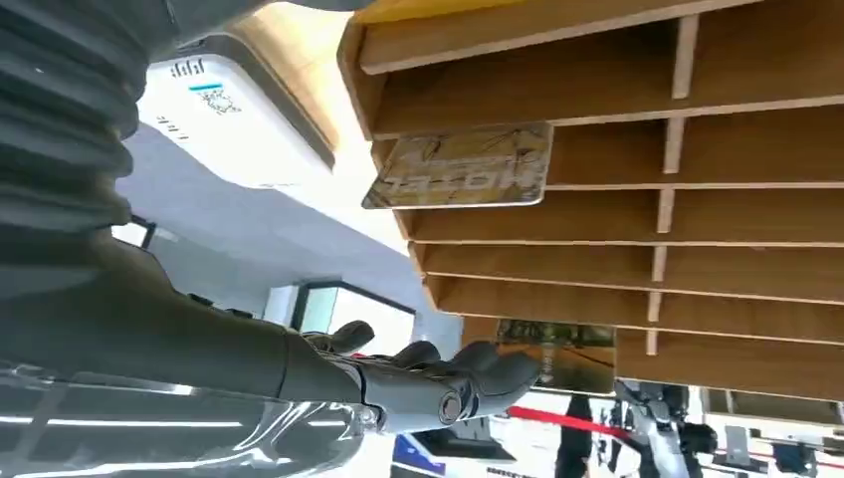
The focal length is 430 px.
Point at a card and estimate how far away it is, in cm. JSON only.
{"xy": [461, 164], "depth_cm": 13.9}
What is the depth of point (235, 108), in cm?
25.1
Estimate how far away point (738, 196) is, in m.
0.156
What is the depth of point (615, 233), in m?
0.166
